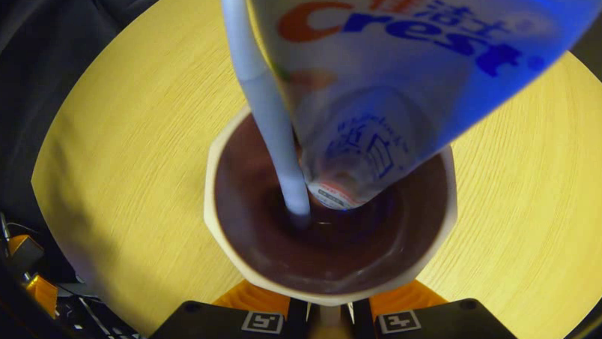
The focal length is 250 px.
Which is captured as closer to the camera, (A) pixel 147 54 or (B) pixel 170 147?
(B) pixel 170 147

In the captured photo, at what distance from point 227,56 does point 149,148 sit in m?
0.14

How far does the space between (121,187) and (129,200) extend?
0.03m

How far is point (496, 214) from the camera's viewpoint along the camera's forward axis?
0.15 metres

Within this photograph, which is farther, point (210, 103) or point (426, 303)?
point (210, 103)

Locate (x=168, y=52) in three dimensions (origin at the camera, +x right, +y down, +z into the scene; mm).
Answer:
(-180, -167, 248)

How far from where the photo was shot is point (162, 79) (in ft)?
0.78

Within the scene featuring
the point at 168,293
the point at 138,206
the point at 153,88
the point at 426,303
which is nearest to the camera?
the point at 426,303

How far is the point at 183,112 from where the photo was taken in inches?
8.73

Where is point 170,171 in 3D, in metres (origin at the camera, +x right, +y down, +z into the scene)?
(-0.128, 0.005, 0.212)

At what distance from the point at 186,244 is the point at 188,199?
46 mm

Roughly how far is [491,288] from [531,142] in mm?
168

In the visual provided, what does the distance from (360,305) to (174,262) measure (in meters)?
0.19

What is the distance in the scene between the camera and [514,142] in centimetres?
16.2

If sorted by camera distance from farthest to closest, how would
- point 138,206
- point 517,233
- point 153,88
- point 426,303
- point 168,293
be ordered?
point 153,88
point 138,206
point 168,293
point 517,233
point 426,303

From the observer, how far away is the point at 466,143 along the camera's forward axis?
0.17 meters

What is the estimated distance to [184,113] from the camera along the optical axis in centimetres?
22.1

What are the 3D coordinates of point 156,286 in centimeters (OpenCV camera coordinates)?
(-15.4, 14.2, 19.0)

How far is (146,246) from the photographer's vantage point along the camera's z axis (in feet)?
0.67

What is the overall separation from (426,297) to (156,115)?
290 millimetres

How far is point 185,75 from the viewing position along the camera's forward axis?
0.23 meters

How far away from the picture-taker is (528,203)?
149 millimetres

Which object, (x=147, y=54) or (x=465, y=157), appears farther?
(x=147, y=54)
